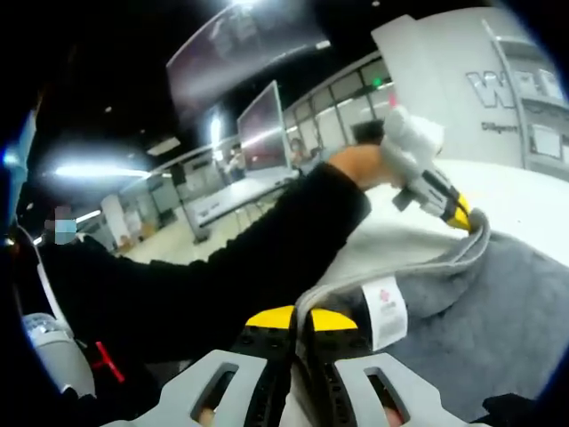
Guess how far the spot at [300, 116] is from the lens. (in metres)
4.946
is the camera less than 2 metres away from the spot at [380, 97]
no
